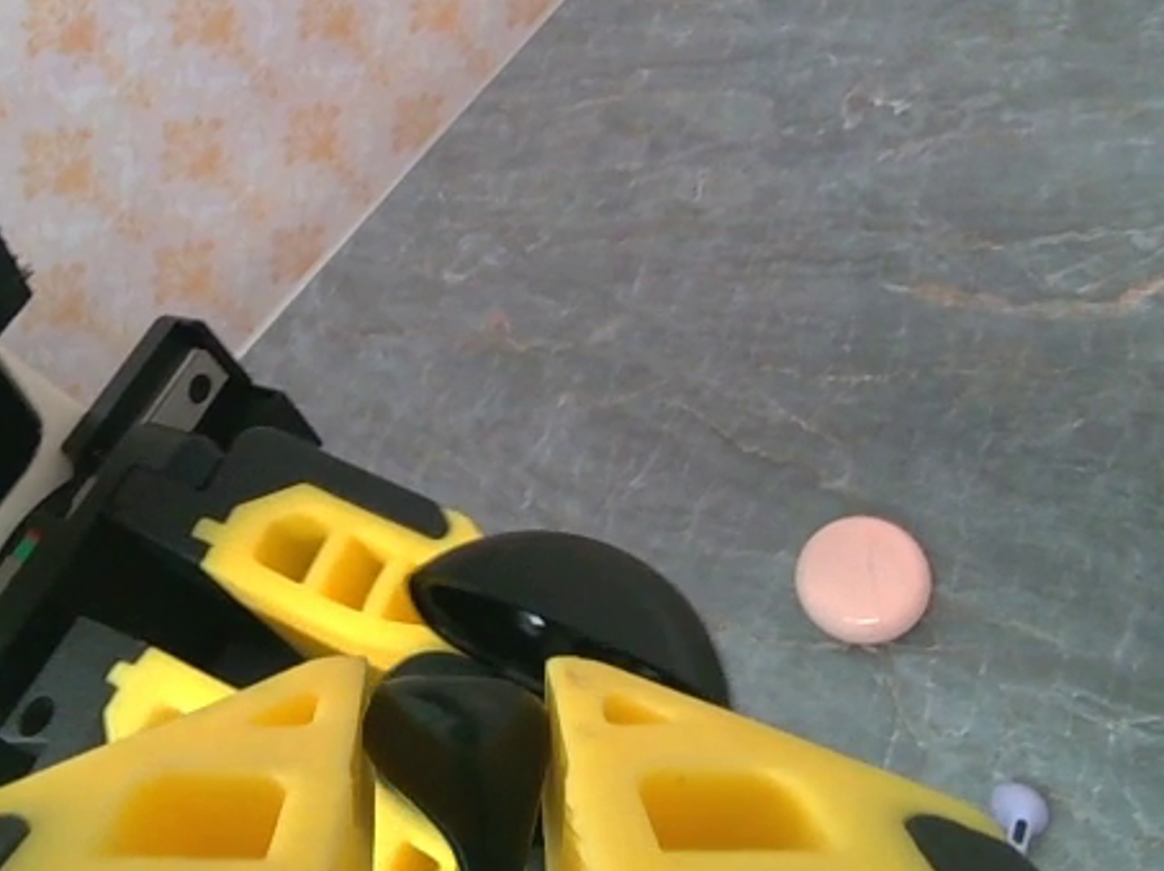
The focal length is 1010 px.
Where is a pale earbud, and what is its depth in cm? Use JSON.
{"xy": [1021, 813], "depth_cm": 31.9}
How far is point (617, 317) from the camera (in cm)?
54.4
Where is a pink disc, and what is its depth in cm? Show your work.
Position in the image: (859, 569)
Edge pixels: (797, 580), (931, 580)
Size in pixels = 931 - 797 = 134 px
Actual size ≈ 4.8 cm
Distance from the camera = focal length × actual size / size in pixels = 1010 × 4.8 / 134 = 36.2 cm
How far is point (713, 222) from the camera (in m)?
0.547
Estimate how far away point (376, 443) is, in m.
0.587
